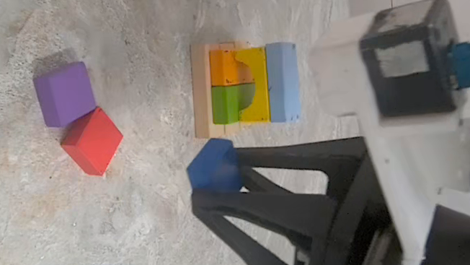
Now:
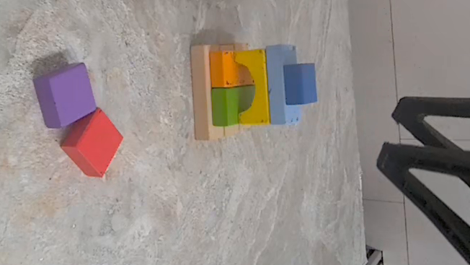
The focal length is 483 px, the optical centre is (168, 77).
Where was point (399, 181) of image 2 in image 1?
moved
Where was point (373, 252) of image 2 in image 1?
hidden
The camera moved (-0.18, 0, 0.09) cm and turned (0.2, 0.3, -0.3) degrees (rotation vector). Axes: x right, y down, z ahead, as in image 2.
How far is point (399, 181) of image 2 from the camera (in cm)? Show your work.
In image 1: it moved, so can't triangulate
Depth ≈ 25.6 cm
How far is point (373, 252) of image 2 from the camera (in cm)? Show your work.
In image 1: hidden, so can't triangulate
Depth ≈ 80.0 cm
